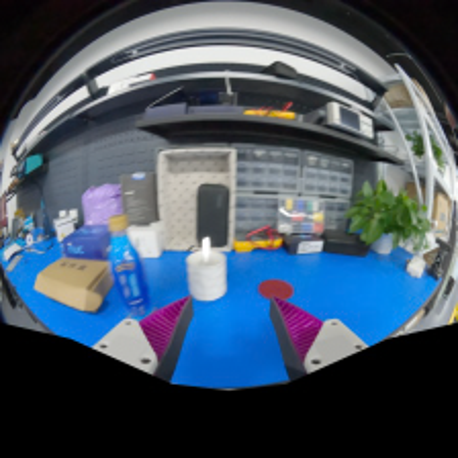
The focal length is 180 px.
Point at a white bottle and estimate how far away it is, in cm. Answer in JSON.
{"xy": [205, 272], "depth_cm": 35.6}
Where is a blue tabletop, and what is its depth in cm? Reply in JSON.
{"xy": [369, 307], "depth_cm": 29.5}
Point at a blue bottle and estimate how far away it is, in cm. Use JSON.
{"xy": [127, 270], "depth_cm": 25.3}
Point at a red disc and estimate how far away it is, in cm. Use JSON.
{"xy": [277, 291], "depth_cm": 41.0}
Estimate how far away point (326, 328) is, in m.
0.079
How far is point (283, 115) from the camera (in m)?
0.500
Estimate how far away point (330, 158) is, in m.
0.625
